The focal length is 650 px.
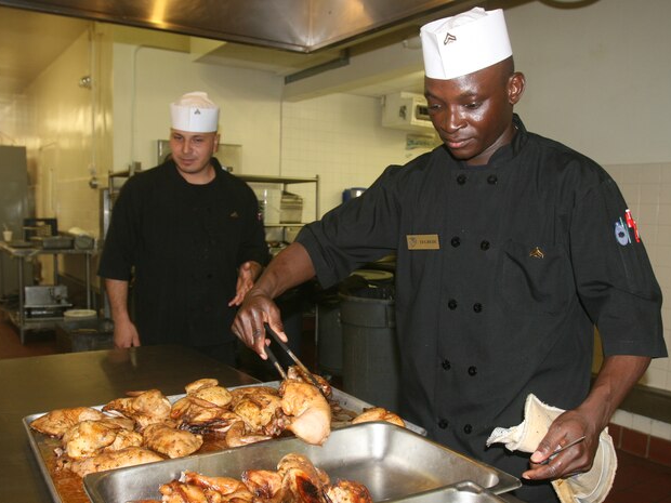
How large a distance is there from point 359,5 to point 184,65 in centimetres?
548

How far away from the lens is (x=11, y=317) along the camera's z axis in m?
7.18

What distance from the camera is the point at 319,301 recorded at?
548 cm

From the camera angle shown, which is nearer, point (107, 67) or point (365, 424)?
point (365, 424)

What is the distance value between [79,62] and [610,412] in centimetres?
822

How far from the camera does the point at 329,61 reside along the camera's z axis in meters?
6.52

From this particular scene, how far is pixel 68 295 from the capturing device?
834cm

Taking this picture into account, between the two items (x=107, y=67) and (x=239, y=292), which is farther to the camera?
(x=107, y=67)

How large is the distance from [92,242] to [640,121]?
528 cm

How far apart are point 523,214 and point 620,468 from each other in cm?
270

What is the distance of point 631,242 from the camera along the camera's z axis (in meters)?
1.44

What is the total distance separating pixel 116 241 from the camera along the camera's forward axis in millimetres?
2948

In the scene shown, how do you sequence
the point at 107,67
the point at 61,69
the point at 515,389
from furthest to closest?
the point at 61,69 > the point at 107,67 > the point at 515,389

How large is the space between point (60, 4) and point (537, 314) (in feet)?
4.81

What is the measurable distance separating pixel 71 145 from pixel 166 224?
21.3ft

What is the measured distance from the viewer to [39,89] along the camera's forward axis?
1083cm

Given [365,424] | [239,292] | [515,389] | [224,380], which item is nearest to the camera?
[365,424]

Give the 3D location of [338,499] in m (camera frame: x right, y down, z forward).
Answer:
(0.00, 0.39, 1.02)

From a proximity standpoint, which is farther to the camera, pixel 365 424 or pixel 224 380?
pixel 224 380

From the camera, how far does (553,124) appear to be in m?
4.17

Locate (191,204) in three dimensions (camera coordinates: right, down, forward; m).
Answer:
(-0.68, -0.22, 3.02)

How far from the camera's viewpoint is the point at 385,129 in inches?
321

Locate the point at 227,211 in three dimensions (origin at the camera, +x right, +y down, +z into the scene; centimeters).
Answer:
(-52, -19, 309)
